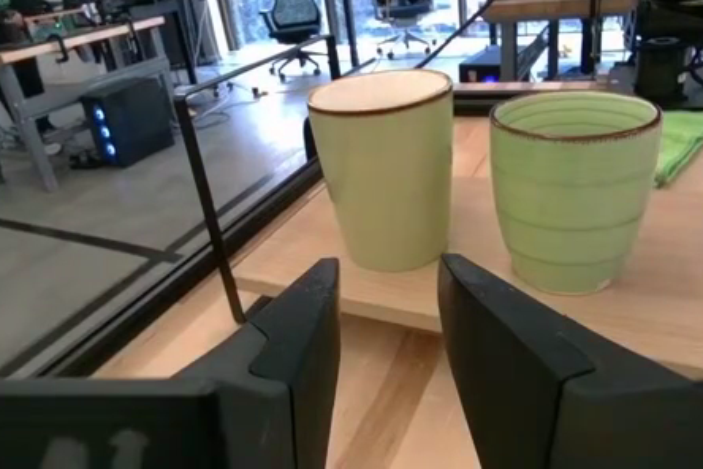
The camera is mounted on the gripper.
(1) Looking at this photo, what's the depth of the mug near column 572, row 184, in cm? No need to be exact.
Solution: 26cm.
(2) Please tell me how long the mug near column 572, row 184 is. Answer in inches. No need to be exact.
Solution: 5in.
